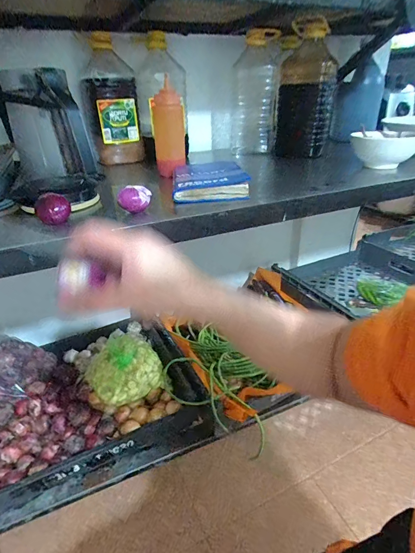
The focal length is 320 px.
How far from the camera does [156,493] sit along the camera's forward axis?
3.529 feet

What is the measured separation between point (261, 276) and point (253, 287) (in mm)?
69

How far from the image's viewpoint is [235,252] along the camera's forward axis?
1.67 m

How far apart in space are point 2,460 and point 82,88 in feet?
3.17

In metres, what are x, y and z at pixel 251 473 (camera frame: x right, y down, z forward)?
(0.147, 0.662, 1.089)

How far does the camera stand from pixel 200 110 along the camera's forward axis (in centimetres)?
119.0

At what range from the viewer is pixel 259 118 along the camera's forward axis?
3.380 feet

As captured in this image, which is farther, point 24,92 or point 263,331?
point 24,92

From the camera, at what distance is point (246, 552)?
928mm

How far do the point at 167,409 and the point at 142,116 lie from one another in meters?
0.83

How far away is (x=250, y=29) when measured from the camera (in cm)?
94.2

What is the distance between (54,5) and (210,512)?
4.882 ft

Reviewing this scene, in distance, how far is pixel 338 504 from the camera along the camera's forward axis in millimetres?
1021

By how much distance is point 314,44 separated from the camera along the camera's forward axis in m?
1.11

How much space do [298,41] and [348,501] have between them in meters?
1.57

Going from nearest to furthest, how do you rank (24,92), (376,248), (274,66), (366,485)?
(24,92) < (274,66) < (366,485) < (376,248)

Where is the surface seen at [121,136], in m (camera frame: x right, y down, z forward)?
(-0.241, -0.393, 0.911)

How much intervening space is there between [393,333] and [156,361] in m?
0.71

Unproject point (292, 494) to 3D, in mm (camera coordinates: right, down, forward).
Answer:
(268, 692, 1026)

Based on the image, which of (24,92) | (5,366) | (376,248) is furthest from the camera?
(376,248)

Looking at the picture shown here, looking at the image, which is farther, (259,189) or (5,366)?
(259,189)

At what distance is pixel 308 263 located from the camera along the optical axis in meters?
1.57
